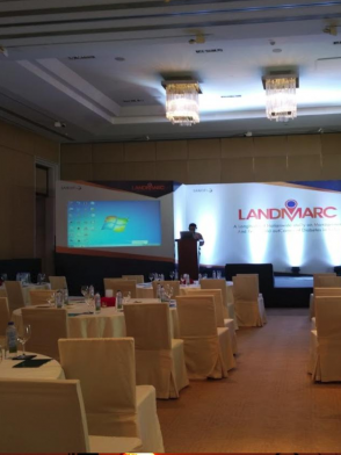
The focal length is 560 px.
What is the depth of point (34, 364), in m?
3.463
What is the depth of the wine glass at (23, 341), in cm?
365.0
